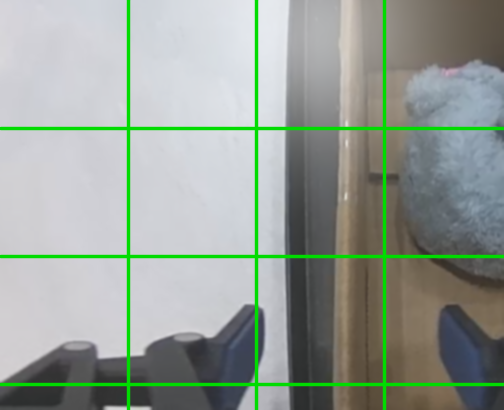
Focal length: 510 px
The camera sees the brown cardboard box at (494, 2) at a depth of two hundred fourteen millimetres.
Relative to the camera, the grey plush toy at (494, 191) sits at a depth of one hundred sixty-five millimetres.
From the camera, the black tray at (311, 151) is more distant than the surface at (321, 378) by forty-seven millimetres.
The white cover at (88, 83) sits three hundred thirty-seven millimetres from the camera.
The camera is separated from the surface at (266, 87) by two hundred ninety-six millimetres.
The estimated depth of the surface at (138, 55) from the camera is three hundred thirty-six millimetres.
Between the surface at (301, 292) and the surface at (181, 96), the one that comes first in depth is the surface at (301, 292).
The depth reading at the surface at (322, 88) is two hundred eighty-four millimetres.
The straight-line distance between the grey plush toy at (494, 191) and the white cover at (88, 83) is two hundred seventy-eight millimetres.
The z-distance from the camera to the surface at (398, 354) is two hundred nine millimetres.
